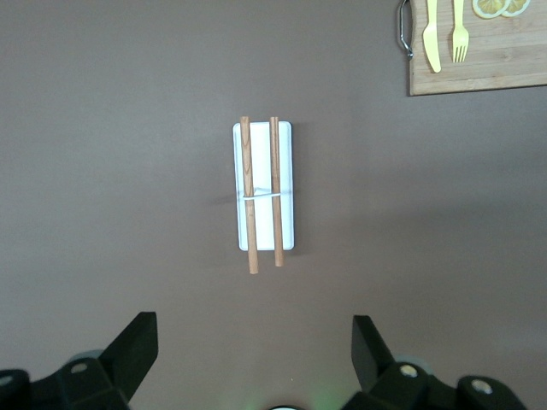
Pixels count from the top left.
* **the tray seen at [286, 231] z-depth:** 625 mm
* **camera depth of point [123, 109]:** 613 mm
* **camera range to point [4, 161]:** 636 mm
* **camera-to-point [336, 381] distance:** 694 mm
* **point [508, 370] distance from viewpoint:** 677 mm
